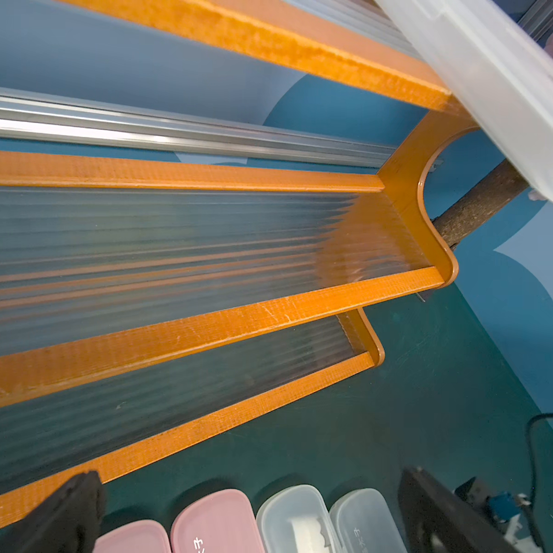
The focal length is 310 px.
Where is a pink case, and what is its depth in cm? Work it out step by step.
Position in the image: (215, 526)
Edge pixels: (174, 520), (255, 520)
Size in pixels = 255 − 174 = 81 px
Actual size ≈ 7.2 cm
Distance = focal length × actual size / size in pixels = 310 × 7.2 / 81 = 27.6 cm
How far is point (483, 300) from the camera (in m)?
0.629
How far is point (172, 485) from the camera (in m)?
0.280
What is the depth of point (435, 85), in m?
0.135
